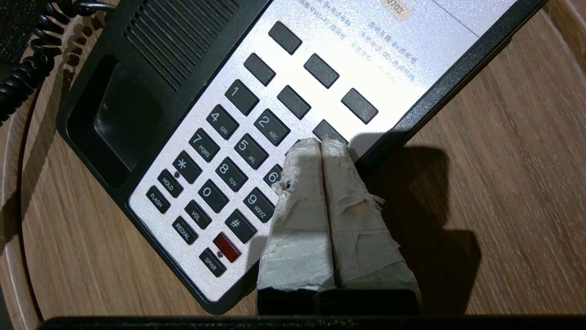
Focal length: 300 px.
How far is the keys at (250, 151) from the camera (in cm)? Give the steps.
Physical size ~ 1.5 cm
Endpoints: (239, 140), (262, 163)
Apparent size = sqrt((262 - 239)**2 + (163 - 140)**2) = 33 px
Distance from the camera = focal length * physical size / apparent size = 300 * 1.5 / 33 = 13.6 cm
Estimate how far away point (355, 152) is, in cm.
12.7
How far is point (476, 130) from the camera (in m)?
0.151
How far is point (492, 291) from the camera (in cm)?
15.0
